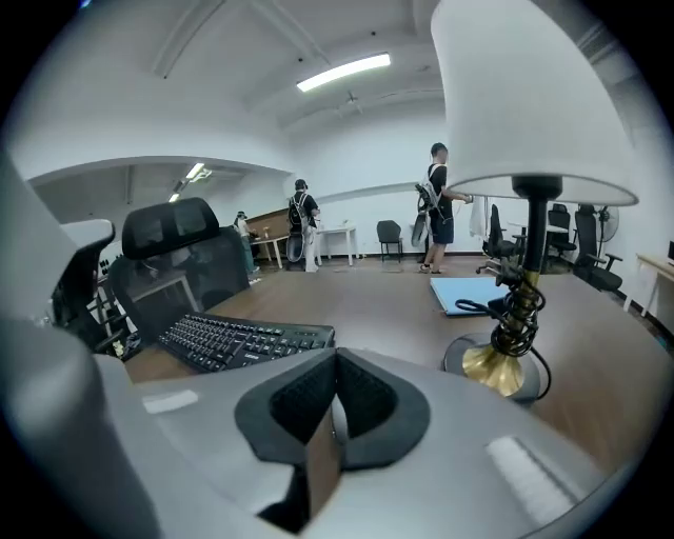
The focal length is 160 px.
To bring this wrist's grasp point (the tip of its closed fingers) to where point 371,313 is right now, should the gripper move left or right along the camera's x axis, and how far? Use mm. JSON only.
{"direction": "right", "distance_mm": 82}

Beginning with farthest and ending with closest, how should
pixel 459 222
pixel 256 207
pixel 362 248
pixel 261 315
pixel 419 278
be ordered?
pixel 256 207, pixel 362 248, pixel 459 222, pixel 419 278, pixel 261 315

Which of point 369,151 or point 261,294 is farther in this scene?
point 369,151

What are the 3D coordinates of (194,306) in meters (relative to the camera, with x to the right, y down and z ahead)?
(-0.520, 0.140, 0.461)

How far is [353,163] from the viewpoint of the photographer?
2.953 metres

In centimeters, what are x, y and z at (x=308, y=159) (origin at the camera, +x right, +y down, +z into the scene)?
(-65.2, -254.3, 324.0)

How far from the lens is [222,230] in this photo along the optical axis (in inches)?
22.30

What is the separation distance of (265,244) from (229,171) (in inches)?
93.28

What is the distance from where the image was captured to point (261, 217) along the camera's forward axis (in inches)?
171.67

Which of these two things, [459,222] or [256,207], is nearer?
[459,222]

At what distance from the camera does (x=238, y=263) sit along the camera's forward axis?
0.605m

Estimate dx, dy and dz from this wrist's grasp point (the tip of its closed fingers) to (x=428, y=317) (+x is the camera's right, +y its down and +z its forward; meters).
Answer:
(0.187, 0.042, 0.172)

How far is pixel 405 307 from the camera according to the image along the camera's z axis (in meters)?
0.325

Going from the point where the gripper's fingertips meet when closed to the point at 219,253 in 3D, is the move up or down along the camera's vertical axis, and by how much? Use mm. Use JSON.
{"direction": "up", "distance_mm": 116}

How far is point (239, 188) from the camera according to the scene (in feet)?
13.911

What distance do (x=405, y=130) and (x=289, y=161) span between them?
8.302 feet

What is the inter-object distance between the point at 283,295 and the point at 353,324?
264mm

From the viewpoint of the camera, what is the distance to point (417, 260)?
9.854ft

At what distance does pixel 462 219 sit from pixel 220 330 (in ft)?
12.205

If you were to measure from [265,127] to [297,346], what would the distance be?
3.868m

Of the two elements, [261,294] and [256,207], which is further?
[256,207]

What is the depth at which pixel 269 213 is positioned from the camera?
13.778ft

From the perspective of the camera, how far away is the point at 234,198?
4451 mm

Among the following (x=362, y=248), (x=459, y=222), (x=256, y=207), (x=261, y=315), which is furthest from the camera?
(x=256, y=207)

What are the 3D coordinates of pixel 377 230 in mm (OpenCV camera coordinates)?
(776, -729, 2884)

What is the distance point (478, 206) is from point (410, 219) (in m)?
1.482

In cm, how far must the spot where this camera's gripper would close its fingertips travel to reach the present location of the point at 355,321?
21.8
